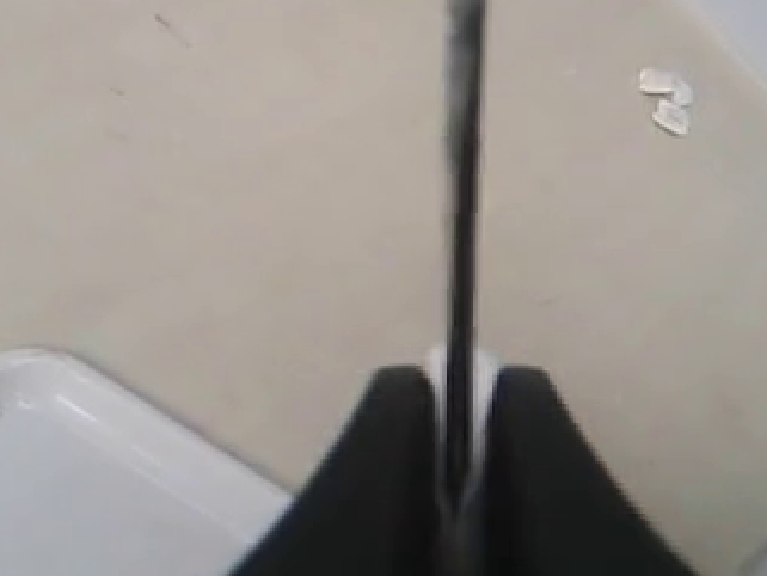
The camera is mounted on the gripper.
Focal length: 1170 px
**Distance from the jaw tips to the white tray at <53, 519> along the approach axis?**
About 24.3 centimeters.

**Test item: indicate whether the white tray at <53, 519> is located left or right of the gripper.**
It's left for the white tray at <53, 519>.

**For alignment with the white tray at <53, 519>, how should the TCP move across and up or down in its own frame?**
It's 14.3 centimeters to the left and 20.8 centimeters down.

